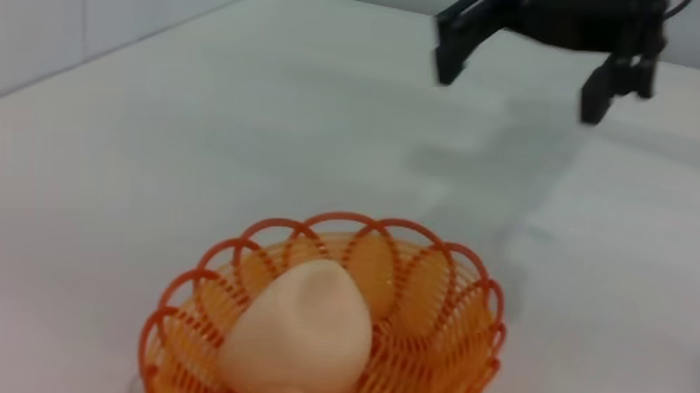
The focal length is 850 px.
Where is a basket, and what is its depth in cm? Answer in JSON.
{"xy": [430, 294], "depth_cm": 38.6}
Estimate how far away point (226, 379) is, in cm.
32.0
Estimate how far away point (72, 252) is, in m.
0.426
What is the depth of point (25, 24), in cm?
58.8
